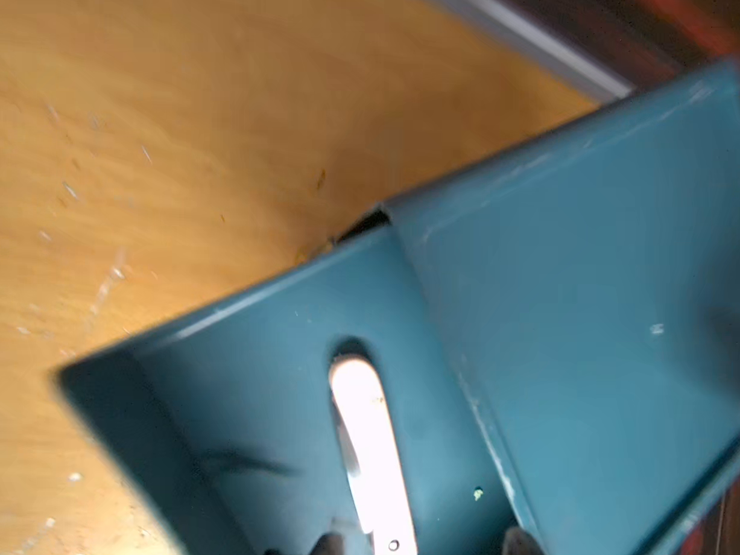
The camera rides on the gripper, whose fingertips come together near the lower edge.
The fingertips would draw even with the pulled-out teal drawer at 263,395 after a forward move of 8 centimeters.
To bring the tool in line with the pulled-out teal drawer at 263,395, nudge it left.
